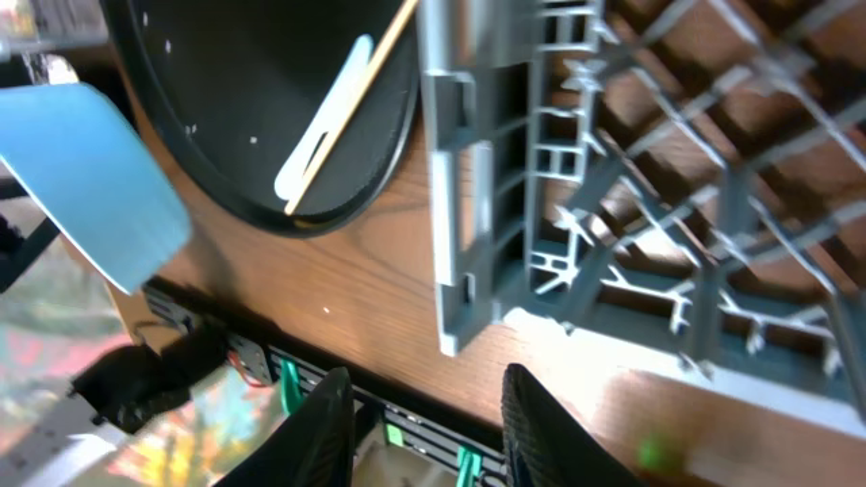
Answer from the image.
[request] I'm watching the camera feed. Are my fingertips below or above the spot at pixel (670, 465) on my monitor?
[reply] above
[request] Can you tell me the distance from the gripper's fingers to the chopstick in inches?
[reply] 13.2
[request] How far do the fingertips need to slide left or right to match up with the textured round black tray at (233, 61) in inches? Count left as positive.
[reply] 6.6
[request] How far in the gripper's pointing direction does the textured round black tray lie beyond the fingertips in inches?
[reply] 12.8
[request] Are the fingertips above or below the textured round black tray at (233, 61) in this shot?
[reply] below
